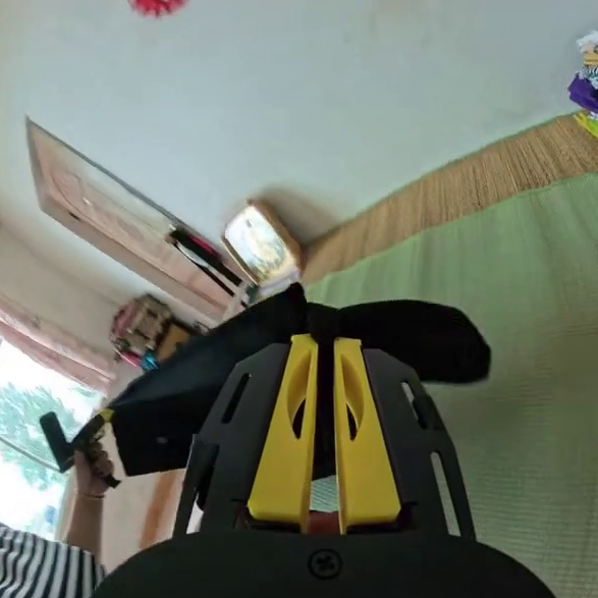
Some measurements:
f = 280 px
Input: From where the camera sits, does the point at (216, 214) lie nearer than the point at (514, 134)? Yes or no?
Output: no
Input: Work out which of the point at (308, 105) and the point at (324, 280) is closer to the camera.
Output: the point at (308, 105)
Input: What distance is the point at (177, 308) from the camera at (centimetres)?
Output: 218.8 cm
Input: Camera-wise, the point at (397, 345) or the point at (555, 158), which is closer?
Output: the point at (397, 345)
Input: how far is the point at (514, 134) from the point at (324, 280) in real life
Answer in centimetres.
Output: 66.3 cm
